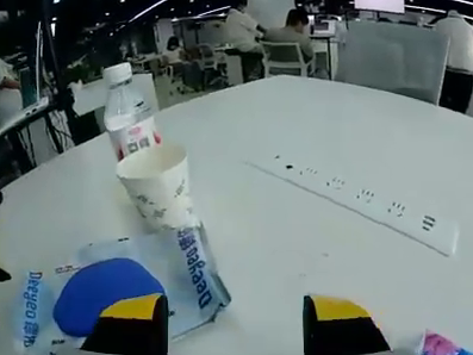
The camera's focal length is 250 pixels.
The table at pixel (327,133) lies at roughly 17.6 inches from the camera.
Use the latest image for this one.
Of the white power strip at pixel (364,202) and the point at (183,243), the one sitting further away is the white power strip at pixel (364,202).
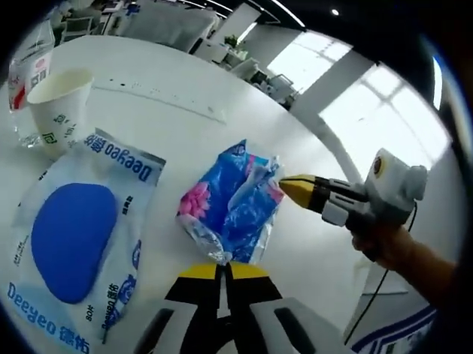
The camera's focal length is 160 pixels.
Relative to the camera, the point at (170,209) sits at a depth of 6.1 inches.
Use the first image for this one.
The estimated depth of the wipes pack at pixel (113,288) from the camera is 7.8 inches.
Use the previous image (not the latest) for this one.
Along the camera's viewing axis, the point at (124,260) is 9.0 inches out.
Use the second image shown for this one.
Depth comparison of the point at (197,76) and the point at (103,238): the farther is the point at (197,76).
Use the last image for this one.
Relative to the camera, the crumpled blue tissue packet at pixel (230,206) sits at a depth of 5.3 inches.
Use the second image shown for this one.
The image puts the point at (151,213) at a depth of 5.6 inches.
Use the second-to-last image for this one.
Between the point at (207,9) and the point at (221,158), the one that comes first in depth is the point at (221,158).
